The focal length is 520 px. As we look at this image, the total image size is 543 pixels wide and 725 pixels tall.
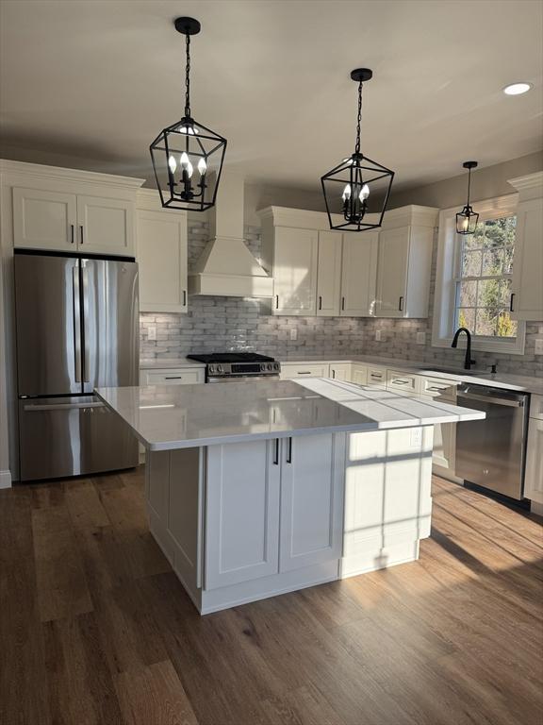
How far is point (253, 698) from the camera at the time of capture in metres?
1.91

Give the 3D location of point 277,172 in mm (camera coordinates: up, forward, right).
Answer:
(1854, 5055, 60)

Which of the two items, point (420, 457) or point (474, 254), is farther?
point (474, 254)

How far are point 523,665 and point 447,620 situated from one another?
0.37 metres

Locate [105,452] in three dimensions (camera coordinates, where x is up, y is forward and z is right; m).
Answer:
(-0.76, 4.36, -1.40)

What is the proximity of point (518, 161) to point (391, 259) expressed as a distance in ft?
4.78

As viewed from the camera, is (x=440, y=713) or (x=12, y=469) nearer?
(x=440, y=713)

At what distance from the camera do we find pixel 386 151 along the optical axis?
14.2 ft

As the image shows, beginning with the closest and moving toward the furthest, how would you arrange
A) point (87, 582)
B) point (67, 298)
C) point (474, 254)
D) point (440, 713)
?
point (440, 713) → point (87, 582) → point (67, 298) → point (474, 254)

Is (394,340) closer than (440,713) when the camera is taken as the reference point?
No

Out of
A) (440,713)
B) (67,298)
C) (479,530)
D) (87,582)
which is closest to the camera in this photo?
(440,713)

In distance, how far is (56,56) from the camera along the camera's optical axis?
2.83 m

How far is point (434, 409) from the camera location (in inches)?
105

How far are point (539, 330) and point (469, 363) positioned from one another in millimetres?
689

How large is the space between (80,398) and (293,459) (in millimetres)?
2388

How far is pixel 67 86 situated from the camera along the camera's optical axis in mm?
3205

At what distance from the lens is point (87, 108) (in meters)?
3.54

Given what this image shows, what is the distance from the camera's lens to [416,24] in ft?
8.04

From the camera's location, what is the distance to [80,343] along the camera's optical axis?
13.6 feet

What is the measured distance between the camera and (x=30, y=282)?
3.98 m

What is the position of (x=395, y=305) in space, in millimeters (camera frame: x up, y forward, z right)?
(592, 5379, 1287)

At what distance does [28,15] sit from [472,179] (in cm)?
388

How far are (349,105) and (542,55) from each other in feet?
3.74
